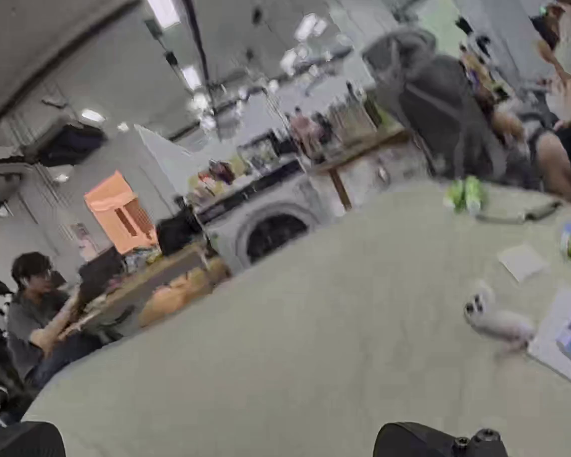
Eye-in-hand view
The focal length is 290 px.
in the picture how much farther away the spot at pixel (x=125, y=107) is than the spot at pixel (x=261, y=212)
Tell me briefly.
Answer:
Roughly 4.73 meters farther from the camera.
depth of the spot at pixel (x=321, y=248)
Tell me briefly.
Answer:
It's 0.97 meters away.
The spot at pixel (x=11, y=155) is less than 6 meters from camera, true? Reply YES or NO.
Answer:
YES
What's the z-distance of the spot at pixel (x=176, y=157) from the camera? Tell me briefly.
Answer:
I'd estimate 7.14 meters.
